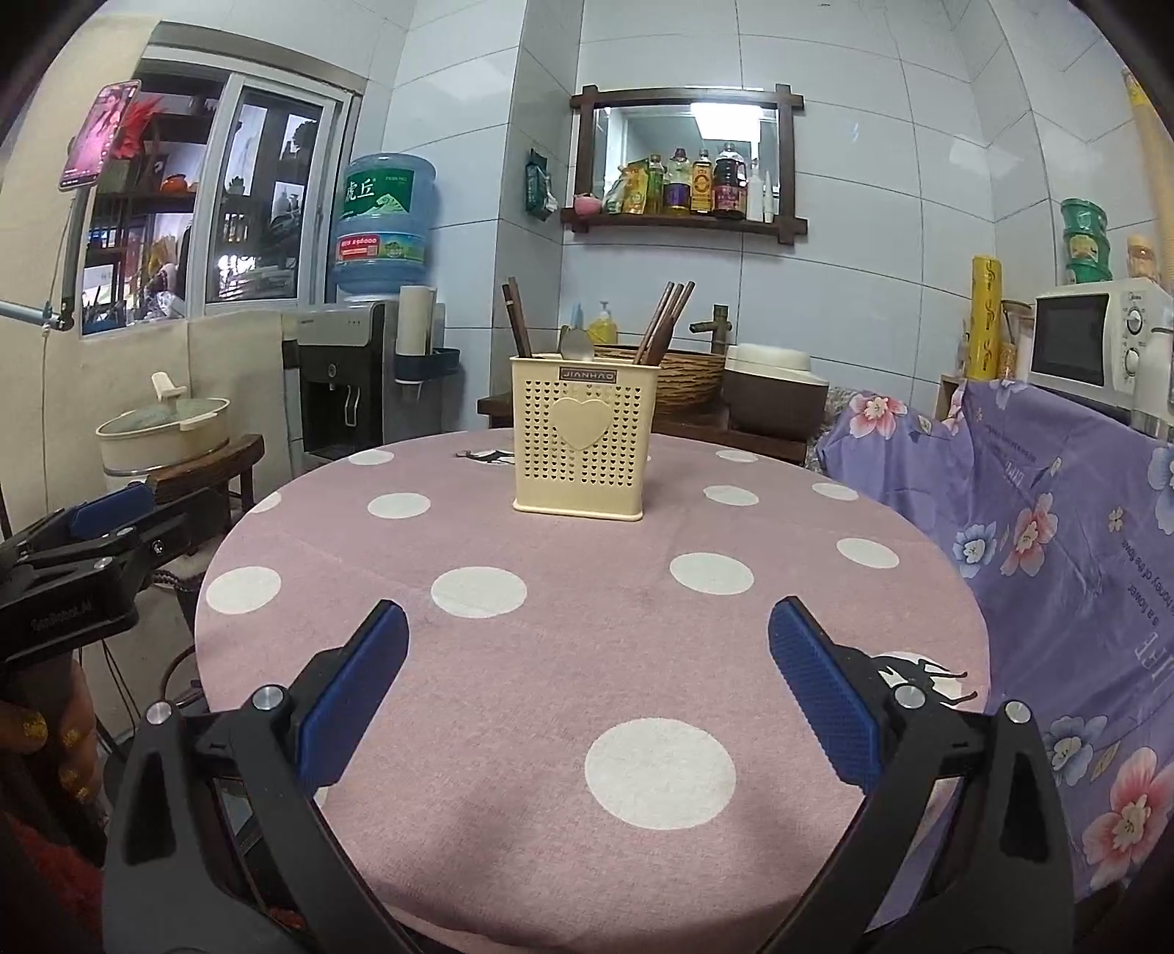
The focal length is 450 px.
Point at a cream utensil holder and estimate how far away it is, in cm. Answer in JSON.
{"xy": [580, 415], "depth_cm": 42.8}
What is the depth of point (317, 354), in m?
1.007
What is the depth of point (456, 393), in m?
1.230
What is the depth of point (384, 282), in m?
1.007
